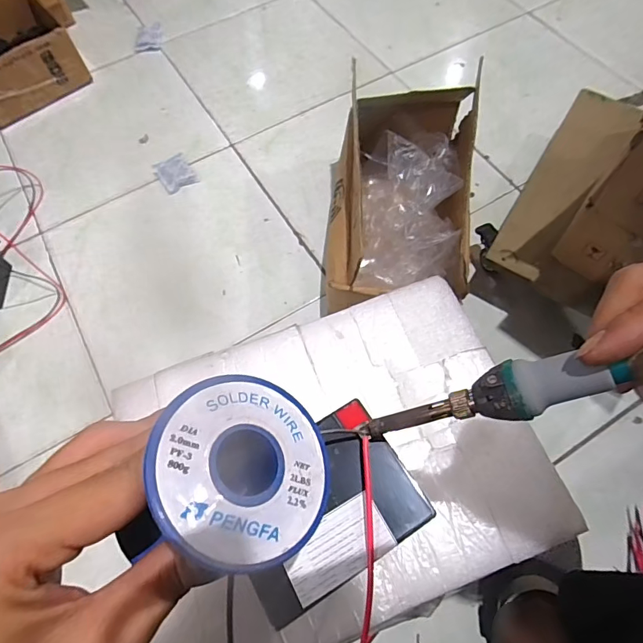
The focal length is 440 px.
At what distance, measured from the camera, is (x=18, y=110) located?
920mm

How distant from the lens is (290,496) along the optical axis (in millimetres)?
151

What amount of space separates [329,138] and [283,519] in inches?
33.17

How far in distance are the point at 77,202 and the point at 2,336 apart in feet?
0.933

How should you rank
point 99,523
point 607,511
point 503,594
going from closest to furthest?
point 99,523 → point 503,594 → point 607,511

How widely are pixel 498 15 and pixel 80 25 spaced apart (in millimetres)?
998

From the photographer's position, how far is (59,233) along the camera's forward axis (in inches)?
31.93

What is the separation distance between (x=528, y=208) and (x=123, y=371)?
0.689 meters

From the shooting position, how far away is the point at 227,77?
963 mm

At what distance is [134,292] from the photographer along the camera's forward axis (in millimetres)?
750

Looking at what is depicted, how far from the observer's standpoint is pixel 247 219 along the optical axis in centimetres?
80.9

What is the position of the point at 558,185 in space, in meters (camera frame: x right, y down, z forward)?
(0.378, -0.217, 0.698)

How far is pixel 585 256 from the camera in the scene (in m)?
0.598

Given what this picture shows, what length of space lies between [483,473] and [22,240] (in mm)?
865

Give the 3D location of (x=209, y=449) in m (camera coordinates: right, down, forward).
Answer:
(-0.037, 0.042, 0.144)

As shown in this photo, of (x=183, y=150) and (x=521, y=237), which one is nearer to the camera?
(x=521, y=237)

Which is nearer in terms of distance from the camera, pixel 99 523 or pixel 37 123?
pixel 99 523

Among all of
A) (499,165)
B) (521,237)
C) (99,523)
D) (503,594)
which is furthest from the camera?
(499,165)

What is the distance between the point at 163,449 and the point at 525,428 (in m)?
0.268

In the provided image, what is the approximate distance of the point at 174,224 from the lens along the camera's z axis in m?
0.800

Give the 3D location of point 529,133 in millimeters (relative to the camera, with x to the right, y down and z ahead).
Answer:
(405, -366, 853)

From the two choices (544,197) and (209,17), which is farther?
(209,17)

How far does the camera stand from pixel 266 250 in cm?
77.8
